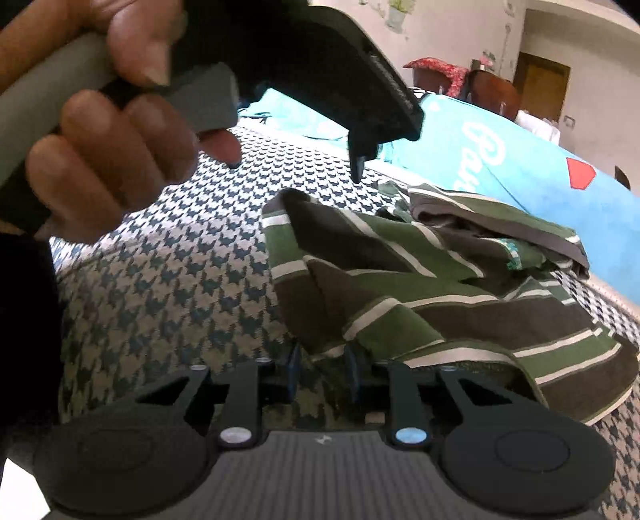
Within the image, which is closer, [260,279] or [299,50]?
[299,50]

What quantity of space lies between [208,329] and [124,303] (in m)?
0.067

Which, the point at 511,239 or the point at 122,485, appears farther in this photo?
the point at 511,239

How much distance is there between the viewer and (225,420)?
6.0 centimetres

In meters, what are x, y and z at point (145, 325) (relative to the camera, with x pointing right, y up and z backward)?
(-0.111, -0.029, -0.162)

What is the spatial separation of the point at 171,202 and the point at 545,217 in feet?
1.714

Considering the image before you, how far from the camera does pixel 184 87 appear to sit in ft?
0.286

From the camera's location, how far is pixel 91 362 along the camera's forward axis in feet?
0.432

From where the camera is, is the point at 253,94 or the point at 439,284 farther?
the point at 439,284

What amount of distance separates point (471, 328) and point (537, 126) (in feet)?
6.213

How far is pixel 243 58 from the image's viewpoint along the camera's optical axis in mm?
103

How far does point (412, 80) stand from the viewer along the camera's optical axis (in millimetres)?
1581

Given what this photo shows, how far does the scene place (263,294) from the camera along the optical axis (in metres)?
0.208

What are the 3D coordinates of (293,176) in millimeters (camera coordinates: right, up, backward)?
(-41, 147, -413)

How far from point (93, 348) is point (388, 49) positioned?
6.778 feet

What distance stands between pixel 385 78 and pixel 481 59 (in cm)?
288.0

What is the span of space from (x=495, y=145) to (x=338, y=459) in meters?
0.505

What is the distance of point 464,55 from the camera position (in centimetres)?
173.4

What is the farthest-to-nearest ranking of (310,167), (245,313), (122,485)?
(310,167), (245,313), (122,485)

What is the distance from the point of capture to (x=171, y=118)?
0.251ft

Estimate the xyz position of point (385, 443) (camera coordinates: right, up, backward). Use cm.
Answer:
(1.3, -3.4, -5.4)

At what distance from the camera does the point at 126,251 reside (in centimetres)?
21.6

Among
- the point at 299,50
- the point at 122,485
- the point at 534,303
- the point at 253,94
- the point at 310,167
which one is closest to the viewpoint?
the point at 122,485
